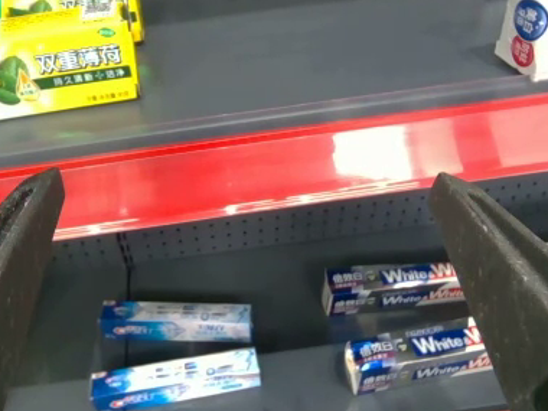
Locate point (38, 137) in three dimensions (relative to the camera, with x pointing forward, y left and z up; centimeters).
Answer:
(23.7, 12.6, 3.6)

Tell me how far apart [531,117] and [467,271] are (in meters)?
0.192

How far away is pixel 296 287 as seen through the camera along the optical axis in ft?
2.169

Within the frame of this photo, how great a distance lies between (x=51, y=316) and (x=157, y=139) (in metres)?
0.467

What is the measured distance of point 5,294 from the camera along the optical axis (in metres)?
0.087

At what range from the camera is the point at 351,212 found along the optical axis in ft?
2.316

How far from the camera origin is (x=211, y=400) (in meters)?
0.537

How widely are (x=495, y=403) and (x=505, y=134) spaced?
39.4cm

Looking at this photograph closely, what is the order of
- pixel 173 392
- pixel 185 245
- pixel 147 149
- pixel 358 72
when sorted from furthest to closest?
pixel 185 245 > pixel 173 392 > pixel 358 72 > pixel 147 149

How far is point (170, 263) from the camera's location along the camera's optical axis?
2.209 feet

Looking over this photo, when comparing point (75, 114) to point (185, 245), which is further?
point (185, 245)

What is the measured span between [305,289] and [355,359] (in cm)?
14.6

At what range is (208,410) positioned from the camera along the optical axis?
0.528 meters

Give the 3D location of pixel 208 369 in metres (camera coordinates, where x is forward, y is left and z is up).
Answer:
(0.532, 0.076, -0.189)

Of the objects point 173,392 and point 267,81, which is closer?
point 267,81

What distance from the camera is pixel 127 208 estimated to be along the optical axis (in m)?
0.241

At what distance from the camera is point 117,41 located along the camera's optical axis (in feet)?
0.815

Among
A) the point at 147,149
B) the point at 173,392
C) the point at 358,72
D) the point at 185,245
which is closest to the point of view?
the point at 147,149

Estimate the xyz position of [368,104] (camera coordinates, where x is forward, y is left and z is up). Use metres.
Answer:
(0.263, -0.050, 0.054)

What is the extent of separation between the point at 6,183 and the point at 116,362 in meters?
0.399

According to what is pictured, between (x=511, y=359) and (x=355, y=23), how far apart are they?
0.287 meters

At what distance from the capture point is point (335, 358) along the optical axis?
583 millimetres
